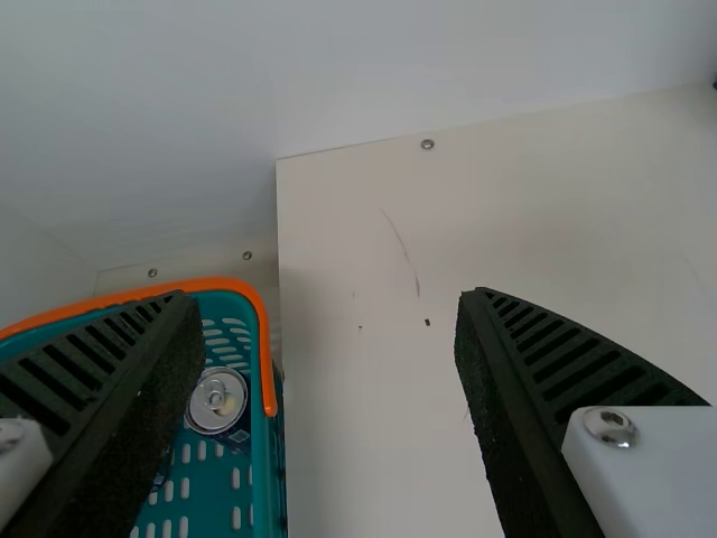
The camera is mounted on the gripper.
**What depth would a depth sensor at the camera report for the spot at pixel 493,238?
(A) 40.6 centimetres
(B) 20.8 centimetres
(C) 10.7 centimetres
(D) 79.4 centimetres**
A

**What depth would a depth sensor at the camera report for the spot at pixel 205,455?
(A) 47.3 centimetres
(B) 9.6 centimetres
(C) 27.8 centimetres
(D) 16.4 centimetres**
A

**What depth would a depth sensor at the camera report for the spot at pixel 409,268?
(A) 40.3 centimetres
(B) 65.3 centimetres
(C) 15.3 centimetres
(D) 24.8 centimetres**
A

**What depth would a depth sensor at the camera report for the spot at pixel 710,253?
(A) 18.5 centimetres
(B) 37.1 centimetres
(C) 9.3 centimetres
(D) 4.6 centimetres**
B

**What depth would a depth sensor at the camera report for the spot at pixel 382,279?
(A) 78.6 centimetres
(B) 40.0 centimetres**
B

